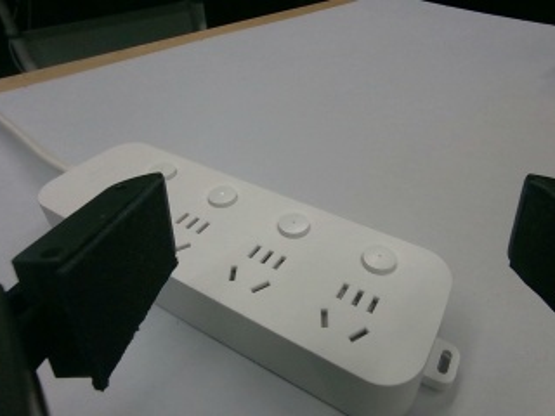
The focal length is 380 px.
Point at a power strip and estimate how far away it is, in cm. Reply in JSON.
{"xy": [318, 293], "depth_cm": 14.7}
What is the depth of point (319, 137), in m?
0.30
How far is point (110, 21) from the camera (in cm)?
155.4
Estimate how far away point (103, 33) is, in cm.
154.6
